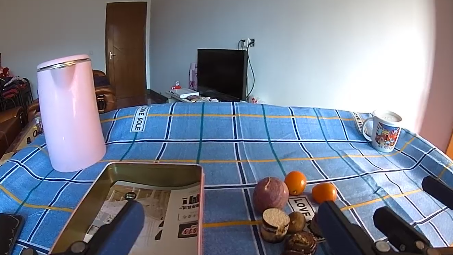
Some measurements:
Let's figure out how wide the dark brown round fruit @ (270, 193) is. Approx. 47 millimeters
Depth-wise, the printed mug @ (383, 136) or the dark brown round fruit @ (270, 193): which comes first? The dark brown round fruit
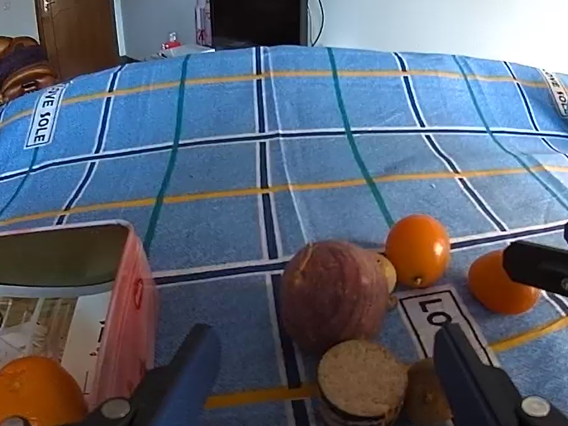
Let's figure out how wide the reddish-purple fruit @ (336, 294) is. Approx. 43 millimeters
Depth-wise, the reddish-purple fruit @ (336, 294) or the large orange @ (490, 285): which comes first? The reddish-purple fruit
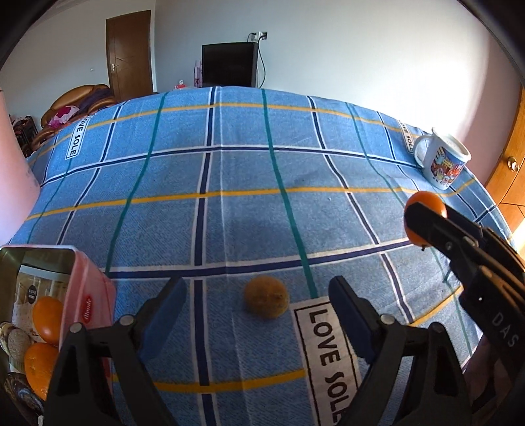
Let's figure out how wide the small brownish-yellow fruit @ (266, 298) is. Approx. 26 millimeters
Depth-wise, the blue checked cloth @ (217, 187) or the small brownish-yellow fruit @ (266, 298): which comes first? The small brownish-yellow fruit
